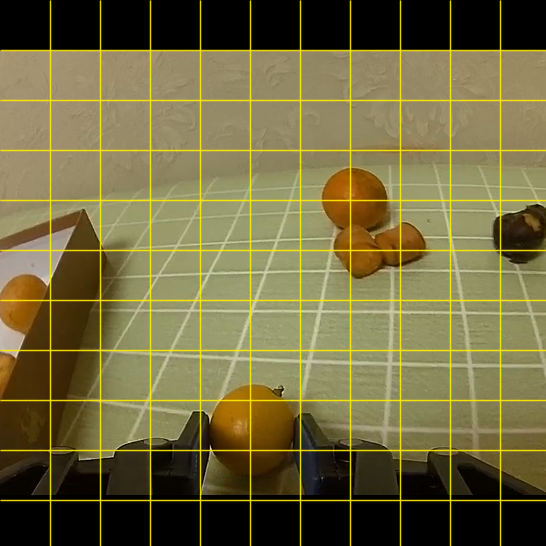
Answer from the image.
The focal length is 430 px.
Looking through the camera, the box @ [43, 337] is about 20.1 centimeters away.
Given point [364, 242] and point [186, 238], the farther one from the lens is point [186, 238].
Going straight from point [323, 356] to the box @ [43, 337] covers 14.3 centimeters.
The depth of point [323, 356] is 20.3 centimeters.
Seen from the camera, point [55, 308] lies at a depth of 22.0 centimeters.
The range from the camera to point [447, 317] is 20.6 centimeters.
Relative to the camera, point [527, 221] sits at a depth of 21.2 centimeters.
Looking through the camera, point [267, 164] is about 40.1 centimeters away.
